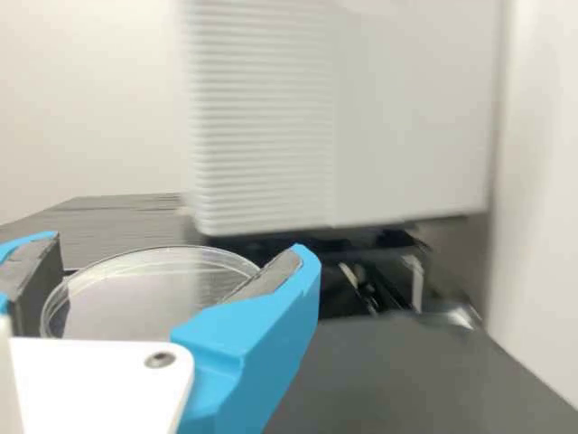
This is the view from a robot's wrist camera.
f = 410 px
Q: Camera distance of the spot at pixel (137, 81), in cm? Round it. Reply in plain English.
A: 103 cm, roughly.
Q: Camera distance of the spot at pixel (349, 290), in cm? Round it. Reply in plain English.
A: 76 cm, roughly.
Q: Camera distance of the spot at pixel (136, 112), in cm? Round it. Reply in plain English.
A: 105 cm, roughly.
Q: Camera distance of the spot at pixel (160, 14), in cm? Round it. Reply in plain English.
A: 100 cm, roughly.
Q: Camera distance of the spot at pixel (337, 103), in cm? Round it. Reply in plain English.
A: 38 cm, roughly.
